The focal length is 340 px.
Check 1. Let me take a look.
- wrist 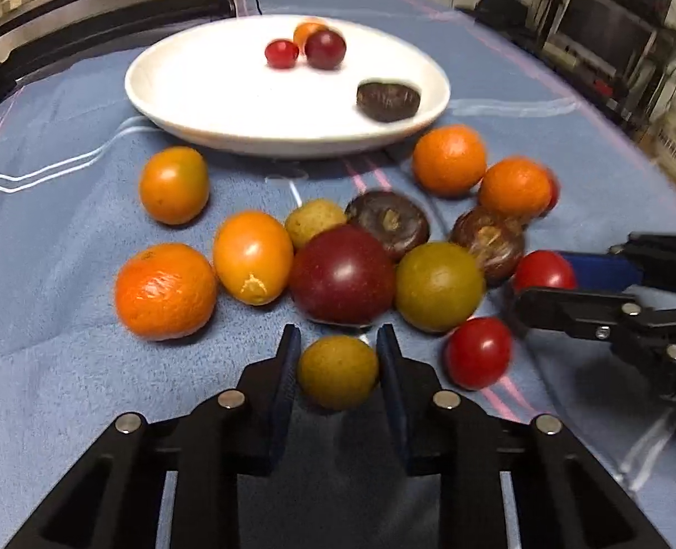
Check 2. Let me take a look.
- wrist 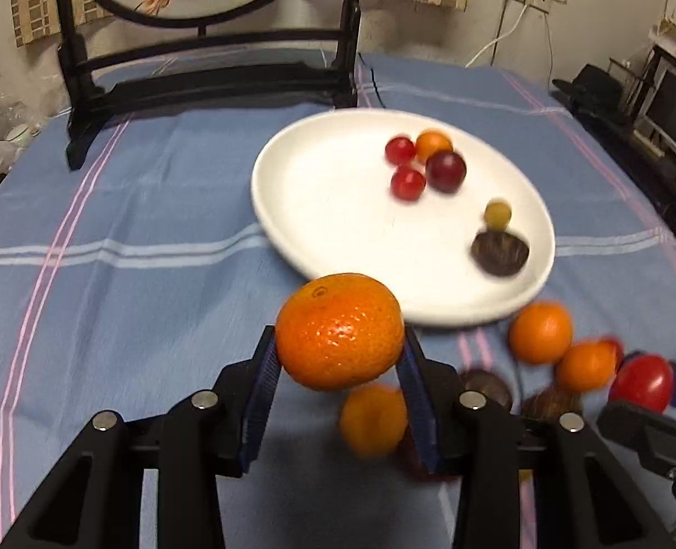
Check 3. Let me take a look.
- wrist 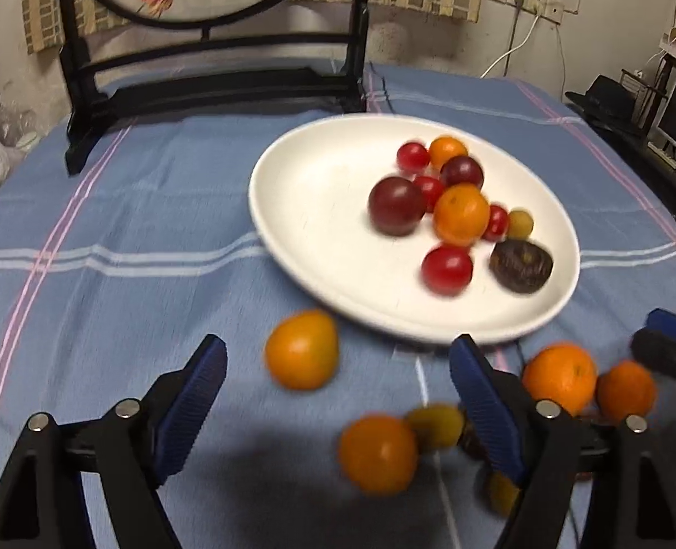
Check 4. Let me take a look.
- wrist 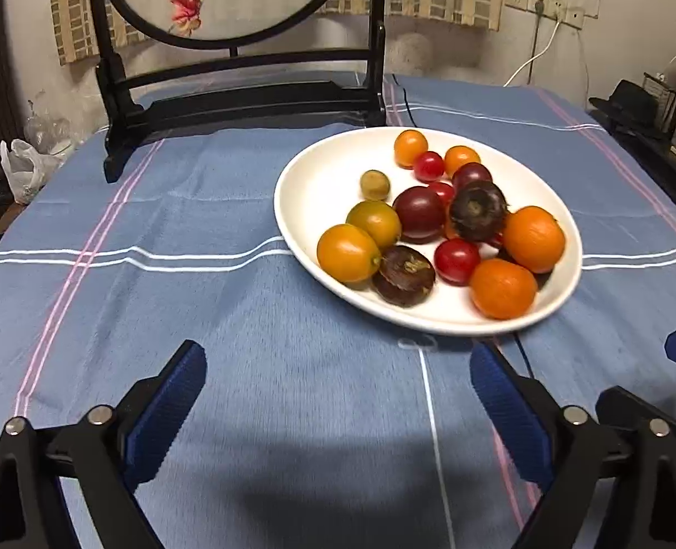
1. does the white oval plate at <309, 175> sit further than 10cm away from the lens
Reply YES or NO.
YES
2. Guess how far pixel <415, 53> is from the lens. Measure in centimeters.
approx. 90.2cm
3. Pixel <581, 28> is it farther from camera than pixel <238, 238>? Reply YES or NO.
YES
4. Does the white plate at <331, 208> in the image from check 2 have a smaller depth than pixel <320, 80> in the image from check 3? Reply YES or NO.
YES
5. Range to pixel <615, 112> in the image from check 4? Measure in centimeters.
approx. 77.5cm
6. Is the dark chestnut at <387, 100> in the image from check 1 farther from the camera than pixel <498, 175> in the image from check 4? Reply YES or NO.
NO
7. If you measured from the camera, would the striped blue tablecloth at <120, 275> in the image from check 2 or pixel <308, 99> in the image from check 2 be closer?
the striped blue tablecloth at <120, 275> in the image from check 2
